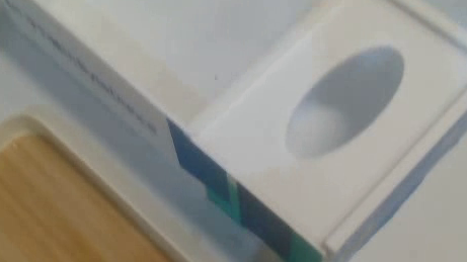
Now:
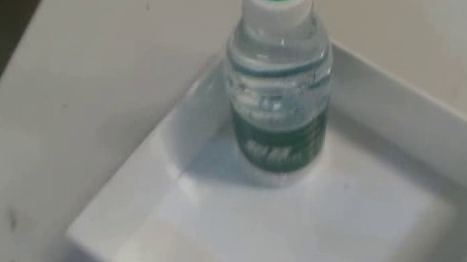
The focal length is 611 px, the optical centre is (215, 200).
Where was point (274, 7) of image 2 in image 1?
out of view
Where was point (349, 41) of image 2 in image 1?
out of view
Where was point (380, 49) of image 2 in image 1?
out of view
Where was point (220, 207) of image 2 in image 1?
out of view
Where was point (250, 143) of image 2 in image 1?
out of view
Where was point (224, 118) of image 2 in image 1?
out of view
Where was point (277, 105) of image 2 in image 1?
out of view
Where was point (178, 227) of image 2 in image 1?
[93, 1]
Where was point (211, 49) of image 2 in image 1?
out of view
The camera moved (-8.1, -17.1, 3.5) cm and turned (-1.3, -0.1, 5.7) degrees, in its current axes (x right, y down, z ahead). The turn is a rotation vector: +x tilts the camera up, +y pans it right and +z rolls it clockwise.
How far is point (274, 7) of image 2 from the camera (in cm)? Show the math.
Match in image 1: out of view, so can't triangulate
Depth by eye ~ 28.4 cm
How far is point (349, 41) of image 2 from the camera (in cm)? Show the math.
Match in image 1: out of view, so can't triangulate
Depth by eye ~ 47.3 cm
